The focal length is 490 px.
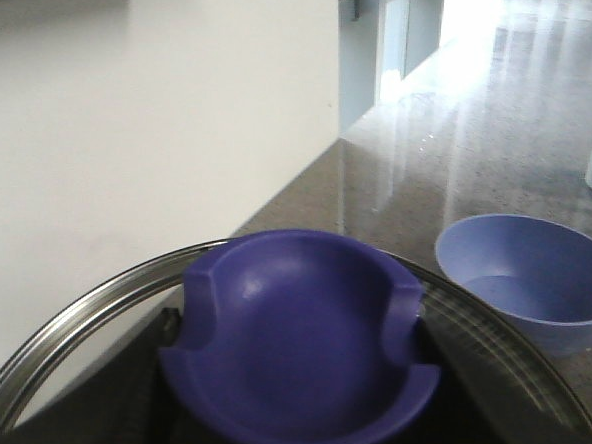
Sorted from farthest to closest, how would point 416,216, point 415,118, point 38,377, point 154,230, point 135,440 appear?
point 415,118
point 416,216
point 154,230
point 38,377
point 135,440

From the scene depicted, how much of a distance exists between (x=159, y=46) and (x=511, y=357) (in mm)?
369

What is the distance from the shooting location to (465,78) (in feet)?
3.50

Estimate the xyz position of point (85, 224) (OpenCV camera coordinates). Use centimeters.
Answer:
(-16.3, 0.2, 38.5)

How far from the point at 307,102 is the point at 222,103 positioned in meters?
0.21

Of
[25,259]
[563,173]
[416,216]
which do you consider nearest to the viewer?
[25,259]

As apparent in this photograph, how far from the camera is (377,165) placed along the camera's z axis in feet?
2.35

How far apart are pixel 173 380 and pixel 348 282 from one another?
0.162 ft

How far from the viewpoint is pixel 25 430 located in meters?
0.07

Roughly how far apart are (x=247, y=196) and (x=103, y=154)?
22.9cm

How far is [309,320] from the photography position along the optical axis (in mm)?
119

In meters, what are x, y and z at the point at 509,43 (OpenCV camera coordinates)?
(0.583, -0.488, 1.341)

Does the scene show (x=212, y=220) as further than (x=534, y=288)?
Yes

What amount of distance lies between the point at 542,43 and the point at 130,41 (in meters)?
1.28

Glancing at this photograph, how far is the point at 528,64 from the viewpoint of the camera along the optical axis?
45.30 inches

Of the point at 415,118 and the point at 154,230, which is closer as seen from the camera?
the point at 154,230

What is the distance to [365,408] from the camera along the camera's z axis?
101 mm

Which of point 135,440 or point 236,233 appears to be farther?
point 236,233

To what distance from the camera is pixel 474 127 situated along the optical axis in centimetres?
83.3

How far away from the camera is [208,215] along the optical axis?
1.740 feet

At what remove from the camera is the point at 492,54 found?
1.24m

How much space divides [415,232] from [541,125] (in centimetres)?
42.2

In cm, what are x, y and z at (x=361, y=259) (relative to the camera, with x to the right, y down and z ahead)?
(1.6, 0.9, 12.4)
